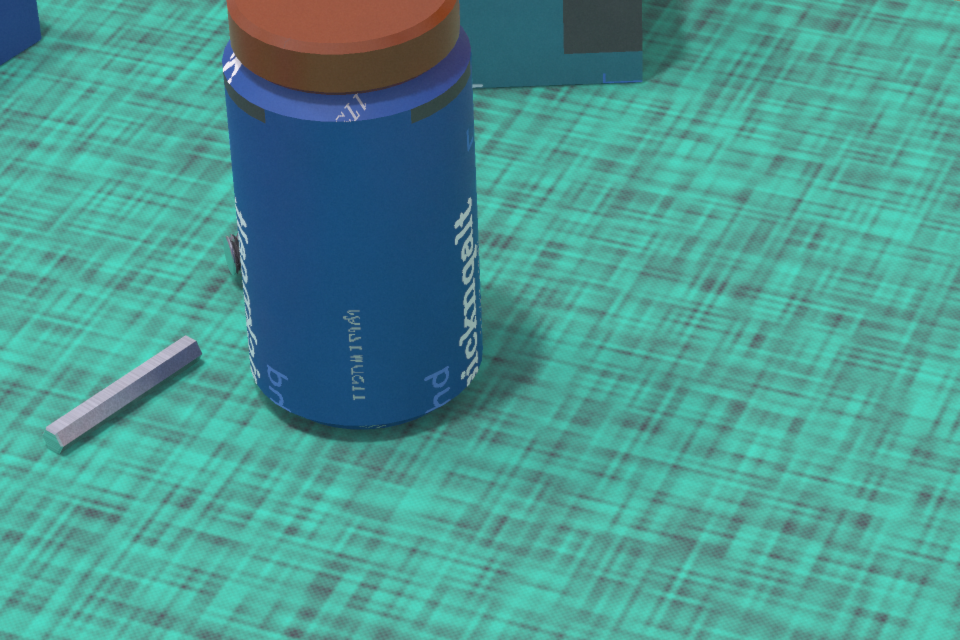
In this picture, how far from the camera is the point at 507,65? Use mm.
Around 997 mm.
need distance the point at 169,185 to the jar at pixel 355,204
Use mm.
Around 161 mm.
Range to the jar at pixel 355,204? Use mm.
Around 816 mm.
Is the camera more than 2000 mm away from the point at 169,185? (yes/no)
No.
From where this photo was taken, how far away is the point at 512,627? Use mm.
Around 800 mm.
